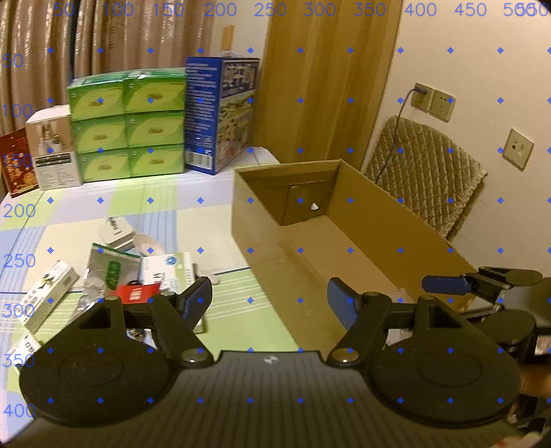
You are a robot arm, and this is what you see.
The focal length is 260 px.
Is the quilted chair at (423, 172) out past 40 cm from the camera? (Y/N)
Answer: Y
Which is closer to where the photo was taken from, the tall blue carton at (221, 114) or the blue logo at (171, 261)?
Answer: The nearer one is the blue logo.
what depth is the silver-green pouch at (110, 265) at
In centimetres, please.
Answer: 31.1 cm from the camera.
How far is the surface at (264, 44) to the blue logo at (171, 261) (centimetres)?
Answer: roughly 63.1 cm
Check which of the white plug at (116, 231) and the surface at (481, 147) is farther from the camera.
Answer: My answer is the surface at (481, 147).
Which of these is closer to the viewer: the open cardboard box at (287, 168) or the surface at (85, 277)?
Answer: The surface at (85, 277), it seems.
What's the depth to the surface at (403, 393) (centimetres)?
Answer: It's 4.2 cm away.
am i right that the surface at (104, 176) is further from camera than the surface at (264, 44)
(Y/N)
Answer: N
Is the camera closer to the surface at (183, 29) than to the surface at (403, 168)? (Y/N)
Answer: N
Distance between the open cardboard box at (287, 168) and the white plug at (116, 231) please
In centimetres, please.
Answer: It comes to 30.5 cm.
